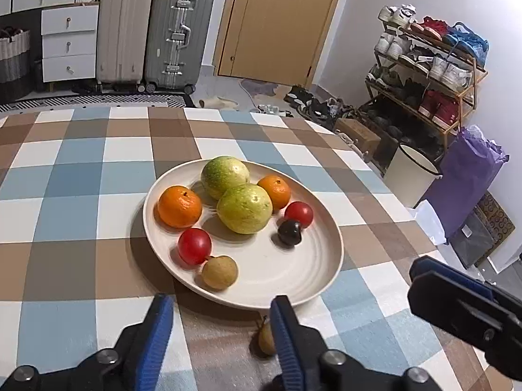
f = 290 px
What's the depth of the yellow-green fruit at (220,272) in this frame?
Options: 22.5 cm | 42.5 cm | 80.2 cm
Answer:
22.5 cm
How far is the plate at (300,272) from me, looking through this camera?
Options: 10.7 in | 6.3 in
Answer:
10.7 in
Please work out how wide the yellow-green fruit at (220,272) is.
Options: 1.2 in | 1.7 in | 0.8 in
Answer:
1.2 in
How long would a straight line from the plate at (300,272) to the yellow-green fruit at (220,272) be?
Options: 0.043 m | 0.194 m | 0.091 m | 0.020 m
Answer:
0.091 m
